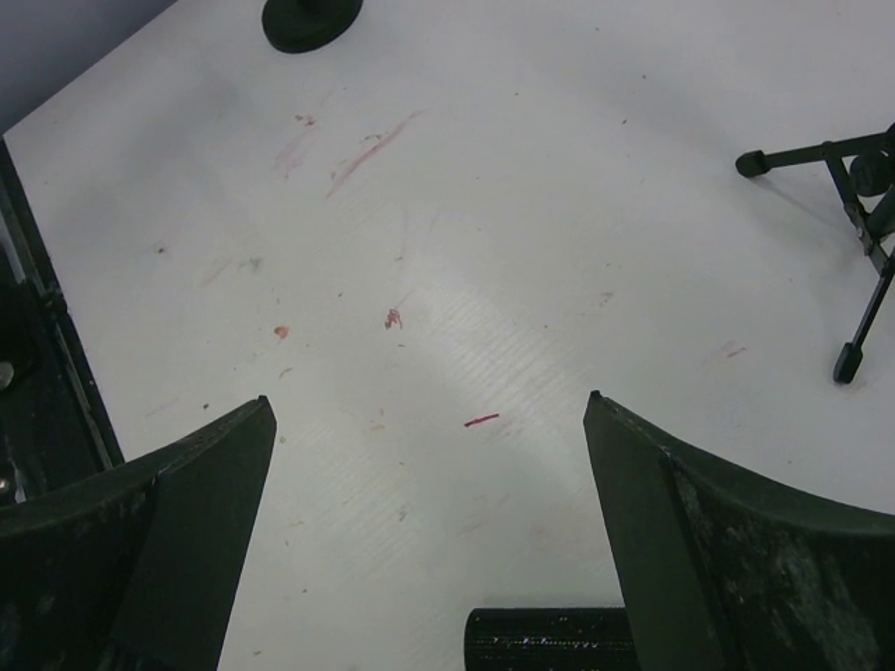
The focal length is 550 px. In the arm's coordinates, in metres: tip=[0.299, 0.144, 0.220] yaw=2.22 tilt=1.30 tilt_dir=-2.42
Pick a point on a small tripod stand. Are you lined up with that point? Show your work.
Small tripod stand: at (869, 178)
Going straight down, the gripper lands at: (527, 503)
Gap right in the picture ≈ 0.194 m
Gap up in the picture ≈ 0.141 m
Picture right, in the arm's axes = (cos(yaw), sin(yaw)) = (cos(2.22), sin(2.22)) = (-0.605, 0.797)
Picture up, in the arm's axes = (-sin(yaw), cos(yaw)) = (-0.797, -0.605)
Move = gap right × picture right + gap up × picture up = 0.194 × (-0.605, 0.797) + 0.141 × (-0.797, -0.605) = (-0.230, 0.069) m
New position = tip + move = (0.299, 0.144) + (-0.230, 0.069) = (0.069, 0.213) m
Length of the move = √((-0.230)² + 0.069²) = 0.240 m
Lined up (within 0.02 m)? 0.240 ≥ 0.02, so no
